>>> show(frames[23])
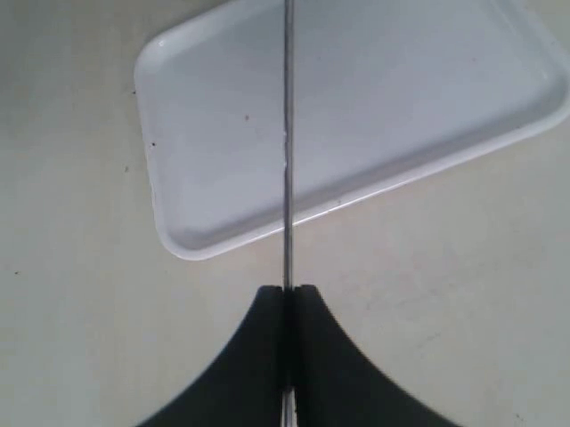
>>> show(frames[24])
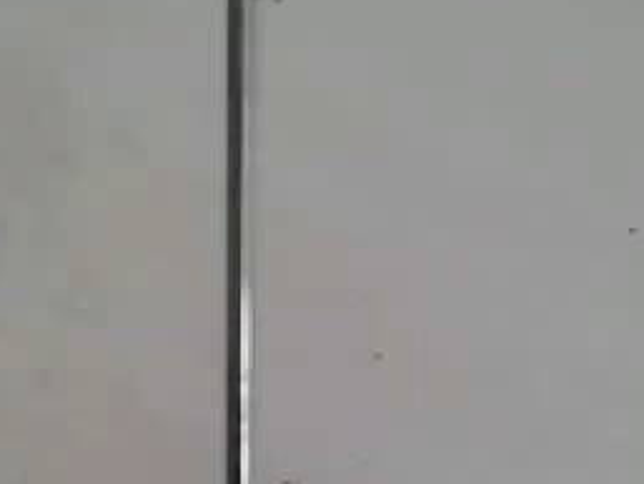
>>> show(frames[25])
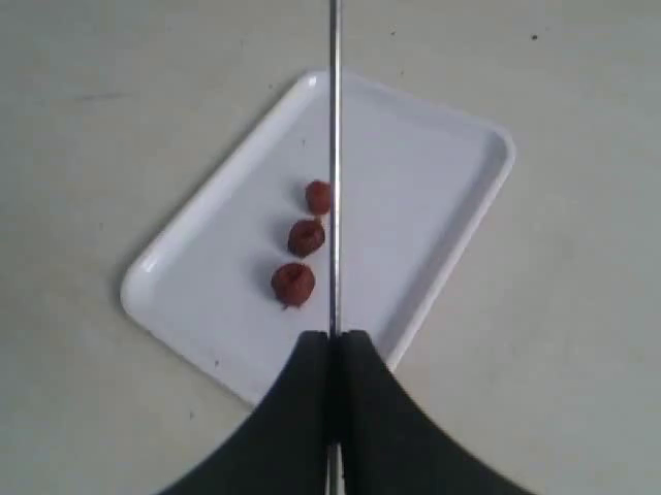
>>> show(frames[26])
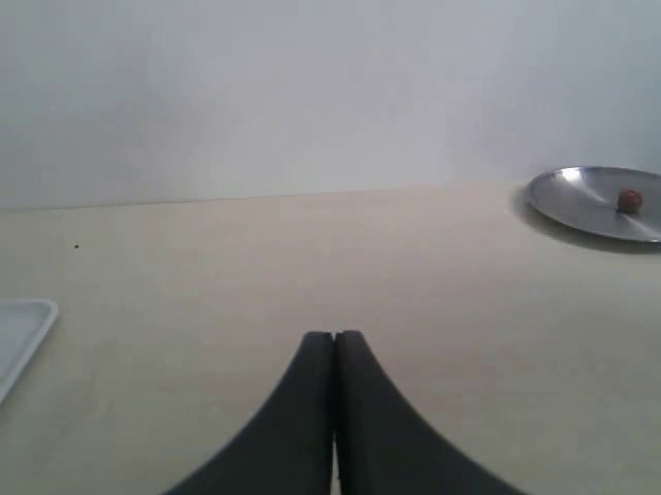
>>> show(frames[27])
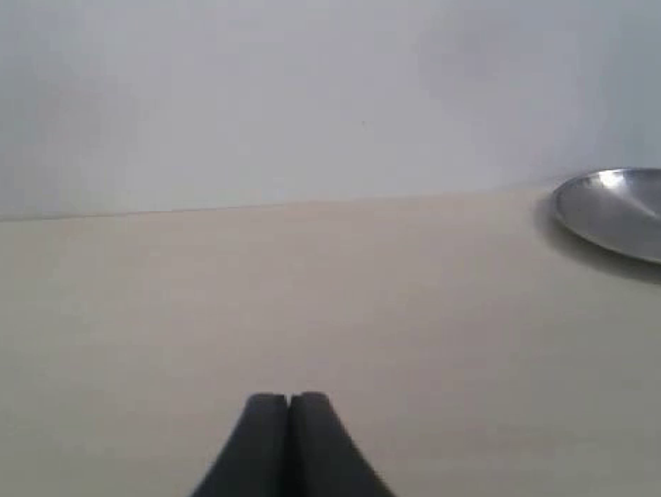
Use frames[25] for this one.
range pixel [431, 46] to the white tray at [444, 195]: 6.6 inches.
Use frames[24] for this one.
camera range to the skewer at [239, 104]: 8.5 inches.
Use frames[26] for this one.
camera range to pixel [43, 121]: 24.7 inches.
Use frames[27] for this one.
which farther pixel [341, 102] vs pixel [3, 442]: Pixel [341, 102].
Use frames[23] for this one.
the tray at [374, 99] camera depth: 11.0 inches.
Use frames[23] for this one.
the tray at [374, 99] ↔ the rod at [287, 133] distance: 2.4 inches.
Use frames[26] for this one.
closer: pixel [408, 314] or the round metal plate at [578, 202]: Pixel [408, 314].
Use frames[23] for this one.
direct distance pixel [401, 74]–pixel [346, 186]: 3.3 inches.
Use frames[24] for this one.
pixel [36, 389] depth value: 8.1 inches.
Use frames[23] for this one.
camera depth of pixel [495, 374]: 8.2 inches.
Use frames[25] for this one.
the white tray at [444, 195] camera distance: 14.8 inches.
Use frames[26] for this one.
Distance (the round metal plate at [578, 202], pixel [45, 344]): 22.5 inches.
